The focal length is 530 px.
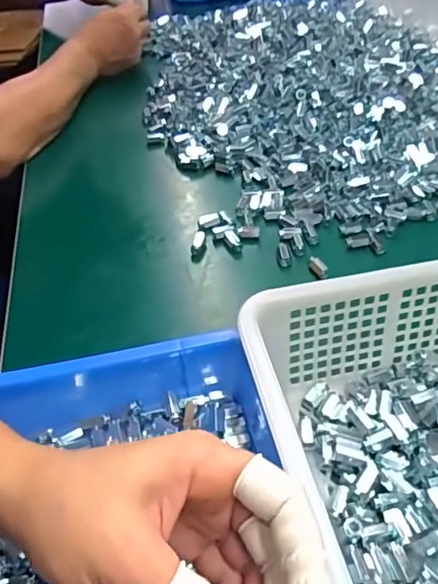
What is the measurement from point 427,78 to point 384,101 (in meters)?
0.071

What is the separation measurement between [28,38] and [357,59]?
1.395 meters

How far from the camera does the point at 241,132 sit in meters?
0.638

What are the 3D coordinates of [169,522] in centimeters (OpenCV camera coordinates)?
(-1.9, 8.9, 20.4)

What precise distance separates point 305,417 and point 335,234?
21.6 cm

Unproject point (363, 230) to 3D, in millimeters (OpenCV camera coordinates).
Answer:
(141, -61, 527)

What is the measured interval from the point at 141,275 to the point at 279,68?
357mm

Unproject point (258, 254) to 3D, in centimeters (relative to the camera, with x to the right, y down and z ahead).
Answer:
(3.8, -3.6, 51.5)

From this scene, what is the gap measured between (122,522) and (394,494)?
216 millimetres

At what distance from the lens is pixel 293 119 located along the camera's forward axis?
0.659m

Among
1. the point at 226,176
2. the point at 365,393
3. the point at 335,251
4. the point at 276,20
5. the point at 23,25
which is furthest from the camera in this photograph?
the point at 23,25

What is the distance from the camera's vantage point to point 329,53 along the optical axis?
2.392ft

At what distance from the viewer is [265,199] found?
565 mm

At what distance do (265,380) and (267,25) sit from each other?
23.07 inches

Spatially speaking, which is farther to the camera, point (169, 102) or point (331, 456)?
point (169, 102)

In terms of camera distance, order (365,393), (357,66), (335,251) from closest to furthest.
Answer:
(365,393)
(335,251)
(357,66)

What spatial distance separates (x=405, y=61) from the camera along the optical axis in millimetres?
684

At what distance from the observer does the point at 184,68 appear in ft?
2.465

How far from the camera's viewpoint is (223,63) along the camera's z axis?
684 mm

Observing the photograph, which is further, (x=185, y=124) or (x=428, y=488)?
(x=185, y=124)

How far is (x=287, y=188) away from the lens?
574 millimetres

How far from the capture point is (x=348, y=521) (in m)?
0.320

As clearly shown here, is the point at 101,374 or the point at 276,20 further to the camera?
the point at 276,20
